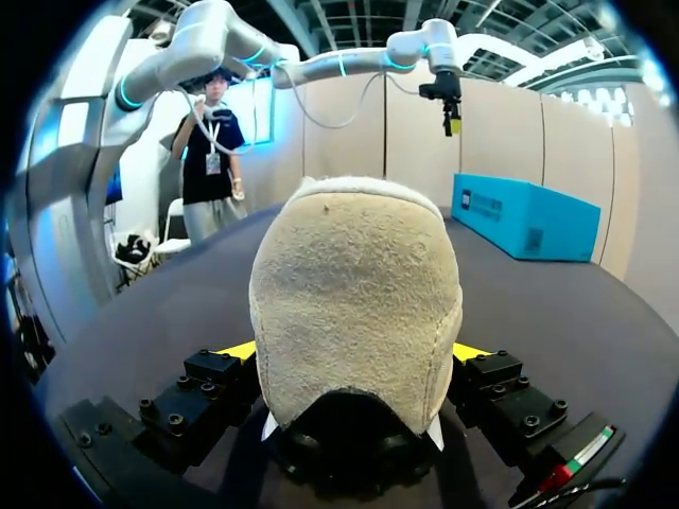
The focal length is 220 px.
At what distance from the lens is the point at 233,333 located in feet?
0.549

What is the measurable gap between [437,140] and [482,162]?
446 mm

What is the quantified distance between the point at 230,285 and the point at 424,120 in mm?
1797

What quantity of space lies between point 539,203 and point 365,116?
1.532m

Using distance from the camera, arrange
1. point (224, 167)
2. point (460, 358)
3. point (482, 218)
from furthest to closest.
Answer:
point (224, 167)
point (482, 218)
point (460, 358)

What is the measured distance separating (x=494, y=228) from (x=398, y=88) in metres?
1.512

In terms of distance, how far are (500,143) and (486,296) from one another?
190.7 centimetres

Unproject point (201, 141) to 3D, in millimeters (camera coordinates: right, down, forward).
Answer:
(-858, -670, 897)

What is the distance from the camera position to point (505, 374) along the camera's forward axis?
6.1 cm

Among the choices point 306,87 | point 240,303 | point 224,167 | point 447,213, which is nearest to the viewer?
point 240,303

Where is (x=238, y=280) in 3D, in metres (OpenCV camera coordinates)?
(-0.148, 0.025, 0.256)

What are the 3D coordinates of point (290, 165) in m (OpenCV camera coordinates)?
(-0.578, -0.859, 1.826)

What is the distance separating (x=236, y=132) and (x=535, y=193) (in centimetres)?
145.2

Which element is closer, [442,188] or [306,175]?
[442,188]

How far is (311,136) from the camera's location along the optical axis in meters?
1.690

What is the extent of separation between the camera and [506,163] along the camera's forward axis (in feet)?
4.771

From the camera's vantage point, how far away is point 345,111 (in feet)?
4.858

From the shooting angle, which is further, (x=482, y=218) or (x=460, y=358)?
(x=482, y=218)

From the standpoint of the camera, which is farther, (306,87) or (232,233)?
(306,87)

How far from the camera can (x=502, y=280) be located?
0.259 m

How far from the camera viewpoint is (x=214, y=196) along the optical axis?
1083 mm

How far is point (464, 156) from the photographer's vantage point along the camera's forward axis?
1614 mm

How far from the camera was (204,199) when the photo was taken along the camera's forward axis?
104.3 cm
